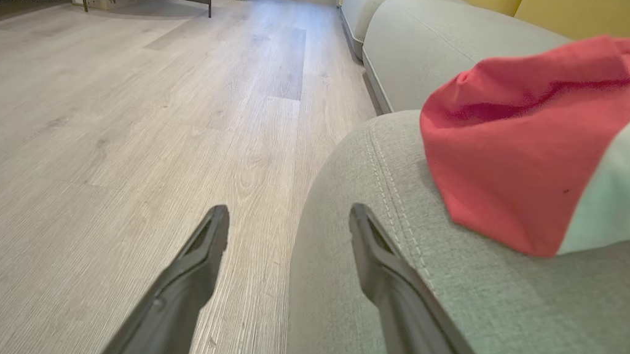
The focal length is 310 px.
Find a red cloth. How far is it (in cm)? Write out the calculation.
Location: (570, 88)
Endpoints: (473, 68), (600, 159)
Span in pixels = sqrt((600 - 473)^2 + (159 - 68)^2) = 156 px
True span ≈ 7.5 cm
Distance = focal length * true span / span in pixels = 310 * 7.5 / 156 = 14.9 cm
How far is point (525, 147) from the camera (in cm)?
14.0
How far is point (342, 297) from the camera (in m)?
0.19
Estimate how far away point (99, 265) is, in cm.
50.6
